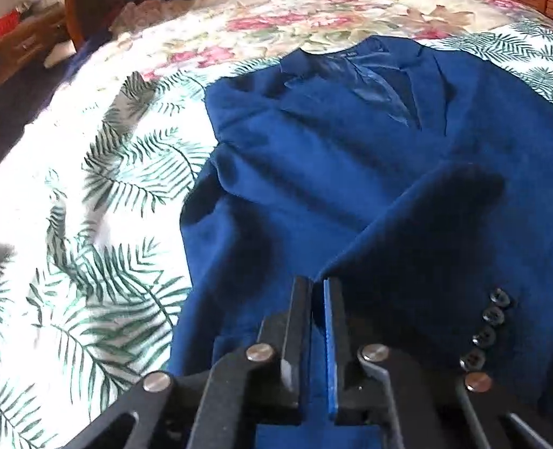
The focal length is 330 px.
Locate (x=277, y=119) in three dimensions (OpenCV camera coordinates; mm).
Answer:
(-1, -104, 320)

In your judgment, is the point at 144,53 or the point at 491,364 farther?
the point at 144,53

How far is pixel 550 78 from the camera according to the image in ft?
1.25

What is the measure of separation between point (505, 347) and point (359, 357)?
0.410ft

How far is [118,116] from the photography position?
1.444 ft

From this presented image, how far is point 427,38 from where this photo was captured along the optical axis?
21.89 inches

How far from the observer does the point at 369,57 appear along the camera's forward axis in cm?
46.6

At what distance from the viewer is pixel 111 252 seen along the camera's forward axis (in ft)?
0.89

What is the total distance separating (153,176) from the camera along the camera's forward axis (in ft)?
1.13

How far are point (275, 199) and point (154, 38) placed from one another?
0.90 meters

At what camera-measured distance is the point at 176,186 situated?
32.9cm

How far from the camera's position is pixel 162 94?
0.50m

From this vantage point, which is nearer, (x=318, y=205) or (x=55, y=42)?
(x=318, y=205)

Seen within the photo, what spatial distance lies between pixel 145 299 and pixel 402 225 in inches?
7.48

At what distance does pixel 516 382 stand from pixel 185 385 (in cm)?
15.7

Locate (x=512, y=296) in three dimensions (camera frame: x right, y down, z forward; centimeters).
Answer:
(13.9, 4.6, 15.8)

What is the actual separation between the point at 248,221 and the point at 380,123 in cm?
19.5

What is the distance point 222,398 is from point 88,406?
0.537 ft

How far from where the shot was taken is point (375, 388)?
0.215 ft

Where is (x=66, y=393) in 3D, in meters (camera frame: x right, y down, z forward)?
(-0.145, 0.114, 0.169)

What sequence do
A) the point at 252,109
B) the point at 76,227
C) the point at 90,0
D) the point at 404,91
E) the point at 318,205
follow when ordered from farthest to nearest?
the point at 90,0
the point at 404,91
the point at 252,109
the point at 76,227
the point at 318,205

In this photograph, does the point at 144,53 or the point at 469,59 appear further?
the point at 144,53

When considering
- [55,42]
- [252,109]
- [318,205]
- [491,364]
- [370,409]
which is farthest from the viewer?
[55,42]
